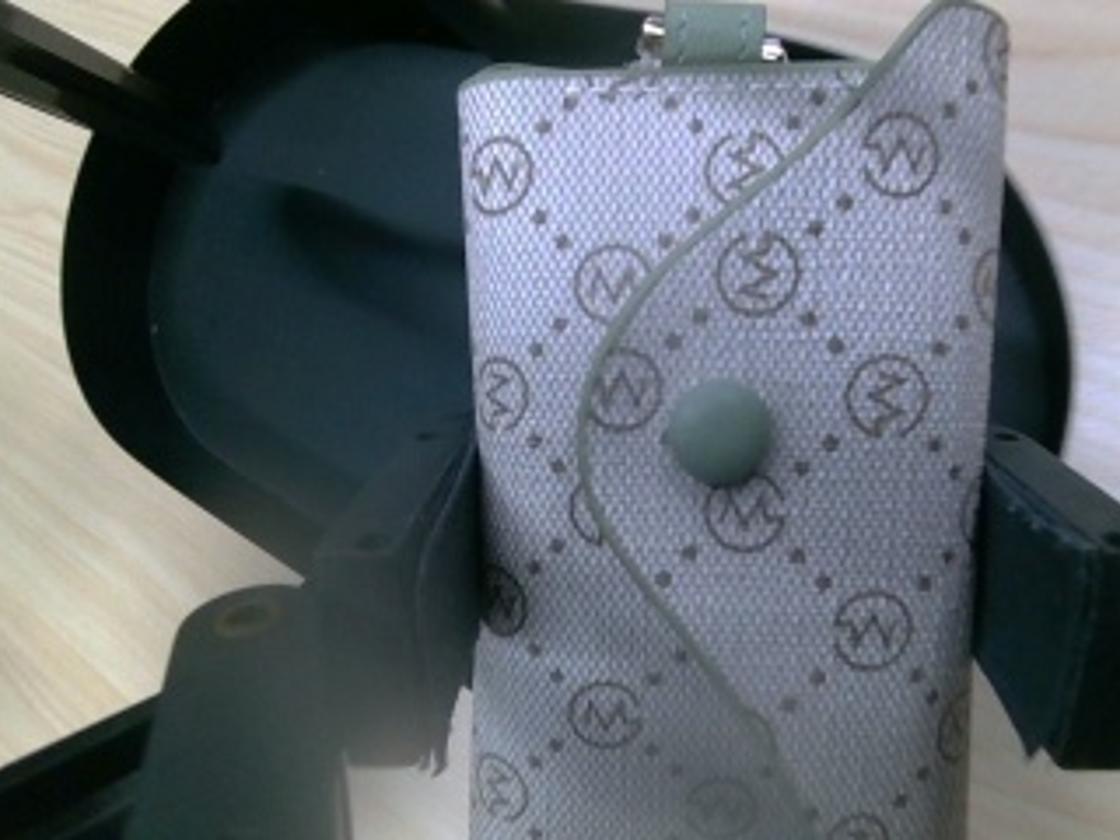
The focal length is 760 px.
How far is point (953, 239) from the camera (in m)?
0.07
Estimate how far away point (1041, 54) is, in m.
0.16
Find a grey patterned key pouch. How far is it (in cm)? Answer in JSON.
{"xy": [736, 215], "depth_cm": 7.4}
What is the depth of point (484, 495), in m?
0.09
